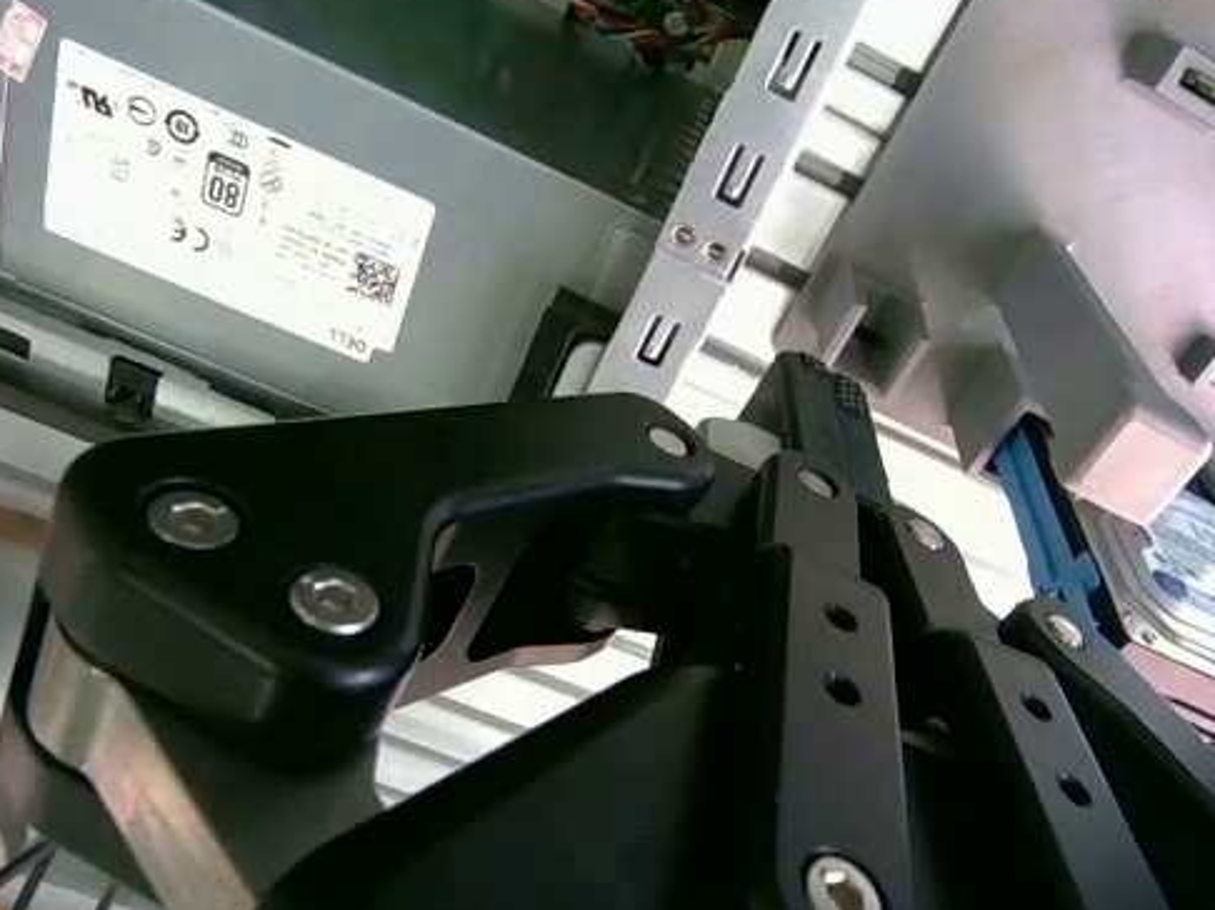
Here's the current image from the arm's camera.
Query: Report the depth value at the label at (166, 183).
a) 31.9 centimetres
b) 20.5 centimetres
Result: b
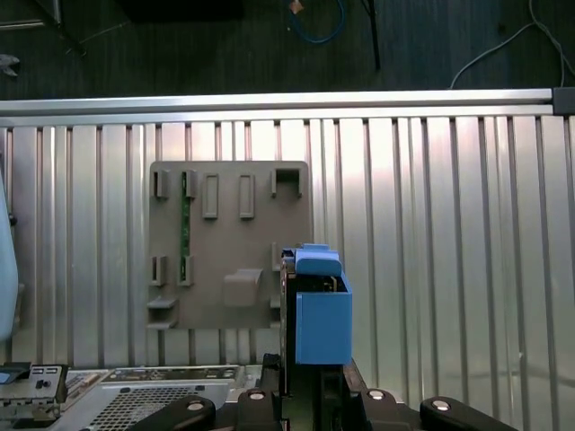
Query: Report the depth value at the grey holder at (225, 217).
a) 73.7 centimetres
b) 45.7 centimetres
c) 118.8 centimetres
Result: b
